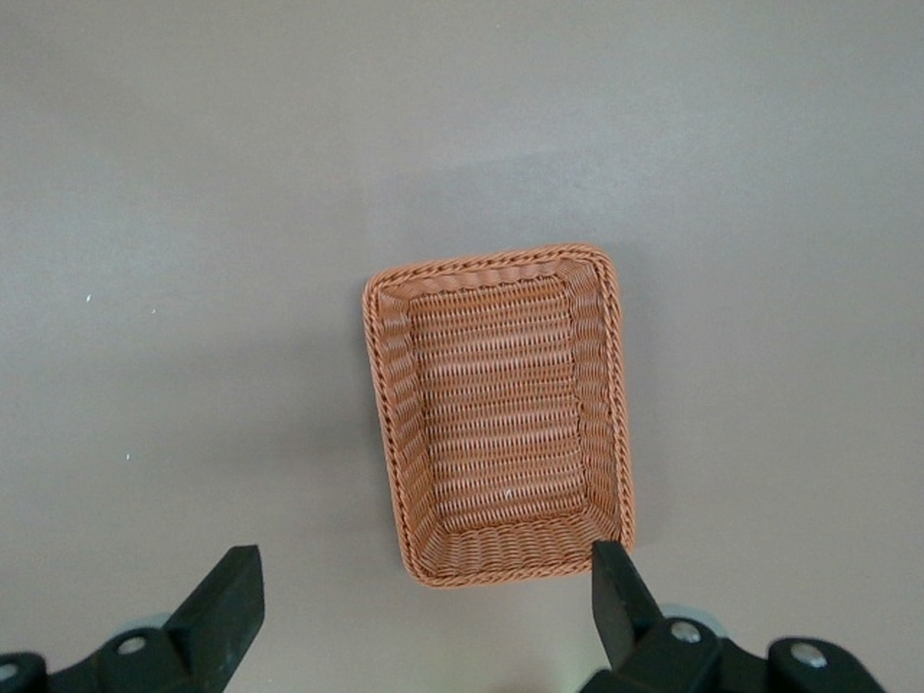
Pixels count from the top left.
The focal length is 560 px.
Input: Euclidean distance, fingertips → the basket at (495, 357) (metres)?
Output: 0.440
